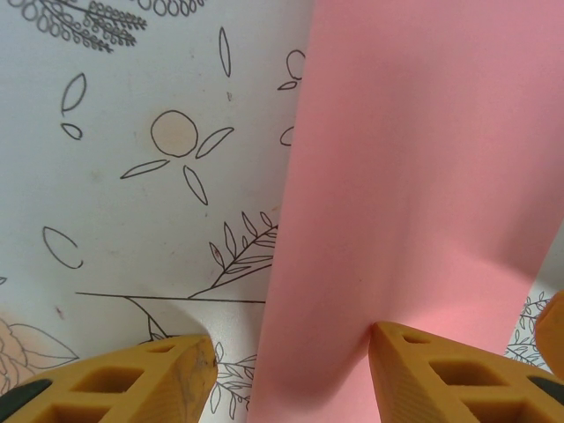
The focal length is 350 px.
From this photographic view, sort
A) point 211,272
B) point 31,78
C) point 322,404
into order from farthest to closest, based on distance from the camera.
1. point 322,404
2. point 211,272
3. point 31,78

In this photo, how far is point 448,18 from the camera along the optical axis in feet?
0.233

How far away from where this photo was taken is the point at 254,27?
6.6 cm

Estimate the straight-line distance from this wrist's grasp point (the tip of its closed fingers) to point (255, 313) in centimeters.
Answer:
1.2

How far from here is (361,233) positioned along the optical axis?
8.4 cm

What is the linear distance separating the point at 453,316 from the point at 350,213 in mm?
52

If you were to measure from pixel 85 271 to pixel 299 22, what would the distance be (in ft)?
0.225

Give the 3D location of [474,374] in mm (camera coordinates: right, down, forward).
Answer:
(40, 33, 70)

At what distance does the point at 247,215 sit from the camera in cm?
7.9

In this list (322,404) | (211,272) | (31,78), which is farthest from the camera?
(322,404)

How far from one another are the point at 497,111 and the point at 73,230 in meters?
0.099

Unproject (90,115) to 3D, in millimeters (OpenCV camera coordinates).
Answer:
(-35, -18, 65)

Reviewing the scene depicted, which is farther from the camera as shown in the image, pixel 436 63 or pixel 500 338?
pixel 500 338

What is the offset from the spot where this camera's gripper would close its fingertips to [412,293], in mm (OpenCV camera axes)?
(35, -12, 2)

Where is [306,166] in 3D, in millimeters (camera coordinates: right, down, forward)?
(6, -10, 77)

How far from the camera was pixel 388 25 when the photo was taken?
6.9cm

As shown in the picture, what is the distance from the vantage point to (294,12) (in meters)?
0.066

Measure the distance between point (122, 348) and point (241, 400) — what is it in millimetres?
38

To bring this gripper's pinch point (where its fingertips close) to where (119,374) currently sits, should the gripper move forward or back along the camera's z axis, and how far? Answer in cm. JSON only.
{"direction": "back", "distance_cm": 2.1}

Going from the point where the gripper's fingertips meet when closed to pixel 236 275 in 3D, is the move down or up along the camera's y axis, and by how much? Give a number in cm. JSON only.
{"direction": "up", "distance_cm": 1.9}

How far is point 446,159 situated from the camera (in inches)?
3.27

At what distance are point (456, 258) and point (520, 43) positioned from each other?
0.177ft

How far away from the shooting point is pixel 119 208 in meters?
0.072

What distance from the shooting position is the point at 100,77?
6.3 cm

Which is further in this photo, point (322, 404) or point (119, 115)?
point (322, 404)

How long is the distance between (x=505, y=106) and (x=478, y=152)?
0.012 meters

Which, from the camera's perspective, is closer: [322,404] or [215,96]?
[215,96]
